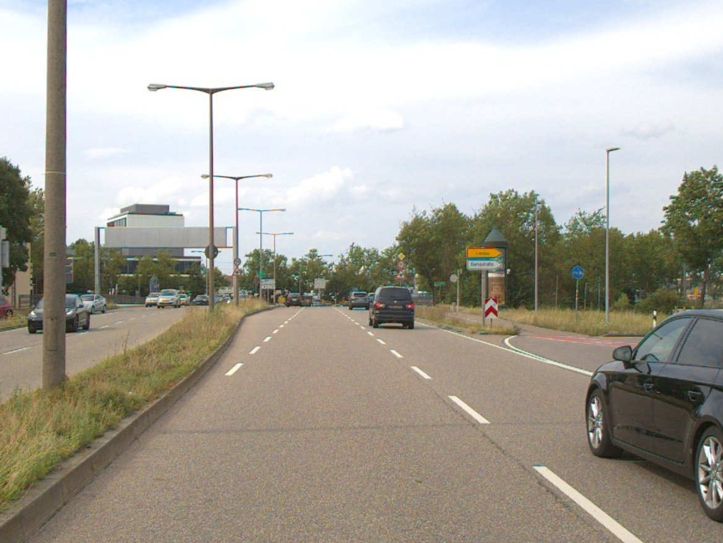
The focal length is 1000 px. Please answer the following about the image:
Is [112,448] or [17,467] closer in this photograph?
[17,467]

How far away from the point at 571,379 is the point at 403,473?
33.8 ft

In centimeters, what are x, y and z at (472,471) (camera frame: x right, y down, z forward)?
(95, 163, 862)

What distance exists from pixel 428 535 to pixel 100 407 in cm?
427

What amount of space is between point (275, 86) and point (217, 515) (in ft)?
129

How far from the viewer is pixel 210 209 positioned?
44.6 m

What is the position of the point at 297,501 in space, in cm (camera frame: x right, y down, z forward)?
(-47, 159, 727)

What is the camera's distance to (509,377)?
18.2 meters

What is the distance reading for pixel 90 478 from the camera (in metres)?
7.60

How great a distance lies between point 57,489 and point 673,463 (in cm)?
473

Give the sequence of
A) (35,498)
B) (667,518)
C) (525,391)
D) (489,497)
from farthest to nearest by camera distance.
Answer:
1. (525,391)
2. (489,497)
3. (667,518)
4. (35,498)

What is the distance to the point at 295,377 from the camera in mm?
17351

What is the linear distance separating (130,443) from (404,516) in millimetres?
3554

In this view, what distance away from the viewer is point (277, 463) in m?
8.74

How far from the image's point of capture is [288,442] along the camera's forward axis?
9959 mm

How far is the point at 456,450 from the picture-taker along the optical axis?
31.8ft

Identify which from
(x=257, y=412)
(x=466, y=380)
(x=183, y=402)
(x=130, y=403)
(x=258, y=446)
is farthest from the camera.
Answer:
(x=466, y=380)

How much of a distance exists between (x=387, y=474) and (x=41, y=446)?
2.91 metres

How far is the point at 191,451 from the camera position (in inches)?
368

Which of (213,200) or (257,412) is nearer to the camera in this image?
(257,412)

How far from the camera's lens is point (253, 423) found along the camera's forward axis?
11.3 metres

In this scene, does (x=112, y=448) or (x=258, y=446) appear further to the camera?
(x=258, y=446)

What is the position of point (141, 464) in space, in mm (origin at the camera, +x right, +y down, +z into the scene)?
(-1875, 1564, 8471)
